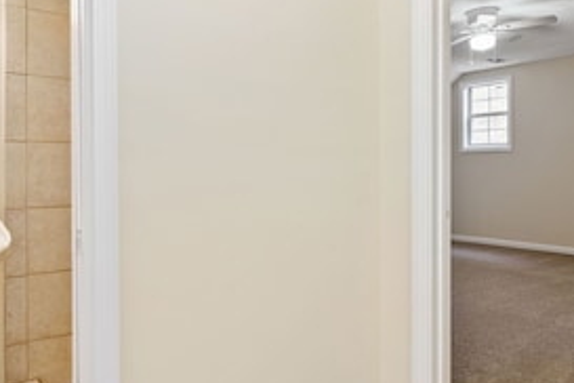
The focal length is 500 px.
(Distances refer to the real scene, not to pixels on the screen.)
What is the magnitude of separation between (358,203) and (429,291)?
37 centimetres

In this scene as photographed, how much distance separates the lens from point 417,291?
1780 mm

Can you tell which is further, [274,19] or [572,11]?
[572,11]

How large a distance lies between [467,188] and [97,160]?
24.2 ft

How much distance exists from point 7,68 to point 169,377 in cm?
160

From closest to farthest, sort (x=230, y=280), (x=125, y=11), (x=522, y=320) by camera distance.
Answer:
(x=125, y=11)
(x=230, y=280)
(x=522, y=320)

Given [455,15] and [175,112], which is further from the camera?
[455,15]

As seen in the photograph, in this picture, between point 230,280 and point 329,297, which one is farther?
point 329,297

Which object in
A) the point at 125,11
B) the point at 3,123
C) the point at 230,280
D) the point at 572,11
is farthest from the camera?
the point at 572,11

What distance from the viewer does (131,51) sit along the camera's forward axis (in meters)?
1.22

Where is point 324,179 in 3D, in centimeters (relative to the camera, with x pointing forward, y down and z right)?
(173, -5, 11)

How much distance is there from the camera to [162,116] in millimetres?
1297

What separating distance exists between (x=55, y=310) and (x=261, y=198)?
1405 mm

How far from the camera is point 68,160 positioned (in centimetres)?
229

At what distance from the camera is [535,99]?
278 inches

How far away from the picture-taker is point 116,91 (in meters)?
1.19

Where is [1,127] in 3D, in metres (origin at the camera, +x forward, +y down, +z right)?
(2.10, -0.30, -1.32)

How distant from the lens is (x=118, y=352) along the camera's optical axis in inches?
48.8

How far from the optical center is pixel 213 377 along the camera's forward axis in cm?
146

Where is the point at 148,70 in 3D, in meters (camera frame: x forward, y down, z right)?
(1.26, -0.32, -0.38)

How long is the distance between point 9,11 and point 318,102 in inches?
59.4

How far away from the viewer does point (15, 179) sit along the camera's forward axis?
2.14 meters

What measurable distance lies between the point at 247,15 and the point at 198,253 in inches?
28.3
